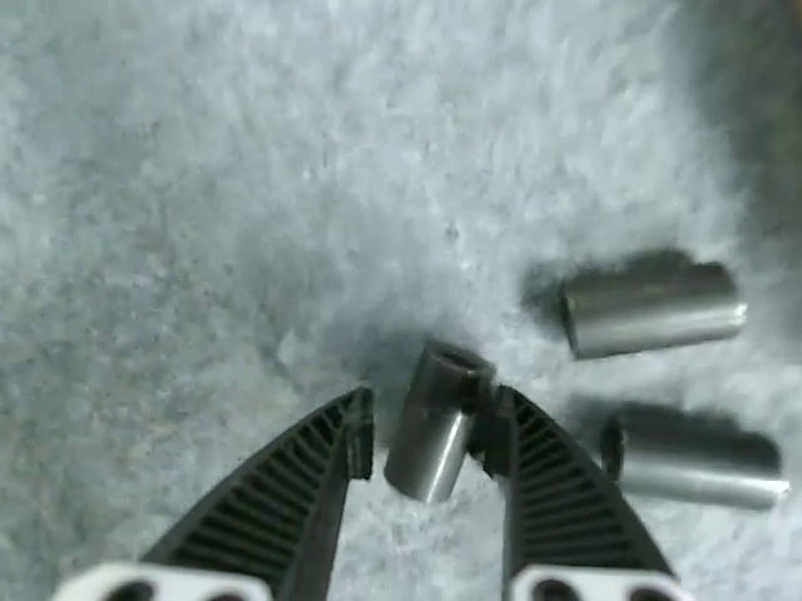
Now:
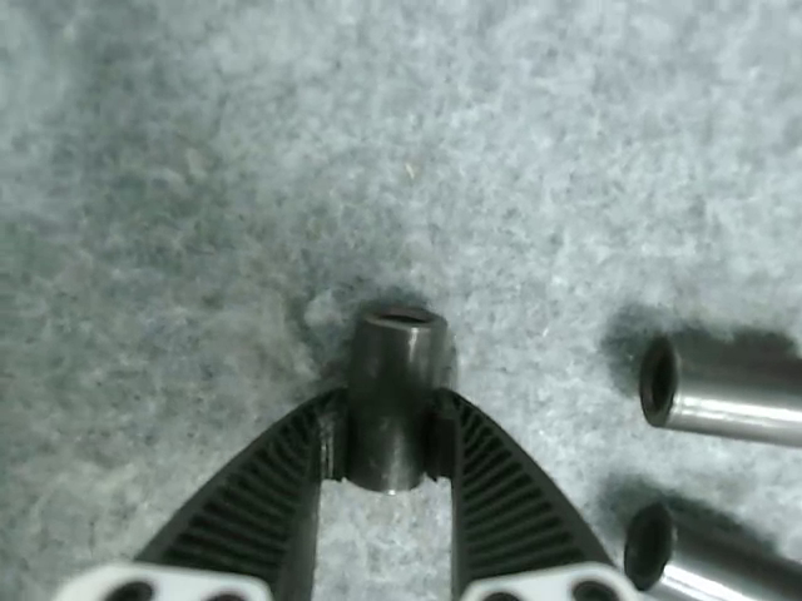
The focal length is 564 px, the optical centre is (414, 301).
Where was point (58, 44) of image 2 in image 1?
[35, 207]
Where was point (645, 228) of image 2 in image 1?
[523, 198]
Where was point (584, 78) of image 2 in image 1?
[431, 94]
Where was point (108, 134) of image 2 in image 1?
[91, 262]
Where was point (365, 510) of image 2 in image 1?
[375, 499]
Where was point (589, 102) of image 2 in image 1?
[441, 112]
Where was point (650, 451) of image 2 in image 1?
[597, 380]
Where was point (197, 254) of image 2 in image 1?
[183, 332]
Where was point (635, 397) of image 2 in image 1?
[565, 340]
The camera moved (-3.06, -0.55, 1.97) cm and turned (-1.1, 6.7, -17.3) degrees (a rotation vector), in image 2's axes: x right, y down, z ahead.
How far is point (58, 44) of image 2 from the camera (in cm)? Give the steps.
Same point in image 1: (35, 207)
Lens distortion: small
Without the rotation = (35, 207) rotated by (1.1, -6.7, 17.3) degrees = (-18, 58)
Parallax in x = -18 − 58 = -76 px
Pixels from centre = -18 − 414 = -432 px
Depth = (focal length × move right − pixels from centre × move ahead) / parallax = (564 × (-3.06) − (-432) × 1.97) / (-76) = (-1725.84 − (-851.04)) / (-76) = -874.8 / (-76) = 11.5 cm
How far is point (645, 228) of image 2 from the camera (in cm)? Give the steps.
Same point in image 1: (523, 198)
Lens distortion: small
Without the rotation = (523, 198) rotated by (1.1, -6.7, 17.3) degrees = (484, 216)
Parallax in x = 484 − 645 = -161 px
Pixels from centre = 484 − 414 = 70 px
Depth = (focal length × move right − pixels from centre × move ahead) / parallax = (564 × (-3.06) − 70 × 1.97) / (-161) = (-1725.84 − 137.9) / (-161) = -1863.74 / (-161) = 11.6 cm
